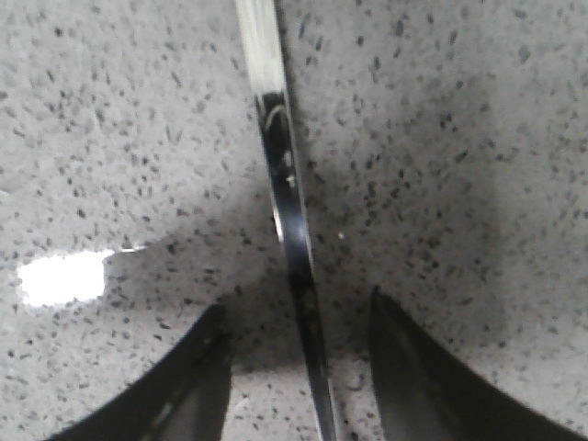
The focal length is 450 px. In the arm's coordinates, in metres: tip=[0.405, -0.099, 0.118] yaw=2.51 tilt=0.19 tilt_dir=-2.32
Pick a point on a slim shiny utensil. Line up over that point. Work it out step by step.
Slim shiny utensil: pixel (258, 22)
Going straight down, the gripper lands at: (301, 323)
Gap right in the picture ≈ -0.008 m
Gap up in the picture ≈ 0.077 m
Picture right, in the arm's axes = (cos(yaw), sin(yaw)) = (cos(2.51), sin(2.51)) = (-0.807, 0.590)
Picture up, in the arm's axes = (-sin(yaw), cos(yaw)) = (-0.590, -0.807)
Move = gap right * picture right + gap up * picture up = -0.008 * (-0.807, 0.590) + 0.077 * (-0.590, -0.807) = (-0.039, -0.067) m
Goal = tip + move = (0.405, -0.099) + (-0.039, -0.067) = (0.366, -0.166) m
Distance to move = sqrt((-0.039)^2 + (-0.067)^2) = 0.078 m
Already lined up (within 0.02 m)? 0.078 >= 0.02, so no
